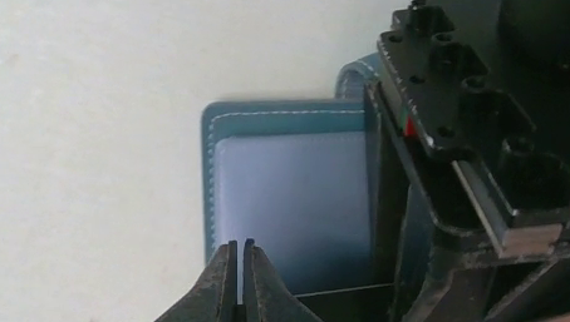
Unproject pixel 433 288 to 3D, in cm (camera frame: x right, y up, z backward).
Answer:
(3.0, -2.6, -11.2)

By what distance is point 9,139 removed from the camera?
0.507ft

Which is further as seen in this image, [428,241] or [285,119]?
[285,119]

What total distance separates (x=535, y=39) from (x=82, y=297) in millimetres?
145

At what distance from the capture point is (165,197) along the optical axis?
0.167 m

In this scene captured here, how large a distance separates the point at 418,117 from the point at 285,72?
0.067 meters

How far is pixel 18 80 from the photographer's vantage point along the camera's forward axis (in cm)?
15.2

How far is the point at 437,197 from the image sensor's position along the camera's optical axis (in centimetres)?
10.5

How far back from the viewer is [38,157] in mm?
157

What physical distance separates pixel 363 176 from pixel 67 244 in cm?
9.5

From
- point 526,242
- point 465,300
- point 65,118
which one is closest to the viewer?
point 526,242

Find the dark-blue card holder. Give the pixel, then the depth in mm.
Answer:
(293,188), 165 mm

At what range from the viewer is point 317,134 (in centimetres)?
16.5

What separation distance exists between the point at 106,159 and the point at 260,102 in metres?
0.050

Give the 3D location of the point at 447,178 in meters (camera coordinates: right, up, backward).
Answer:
(0.031, -0.004, -0.108)

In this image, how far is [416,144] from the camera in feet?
0.383

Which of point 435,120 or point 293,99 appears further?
point 293,99

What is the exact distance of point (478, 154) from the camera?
98 mm
